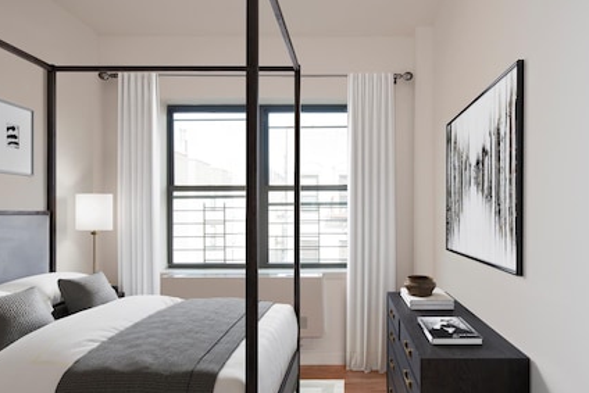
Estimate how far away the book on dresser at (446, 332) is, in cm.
234.6
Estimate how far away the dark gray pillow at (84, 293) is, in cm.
307.6
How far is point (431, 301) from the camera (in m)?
3.080
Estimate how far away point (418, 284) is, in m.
3.227
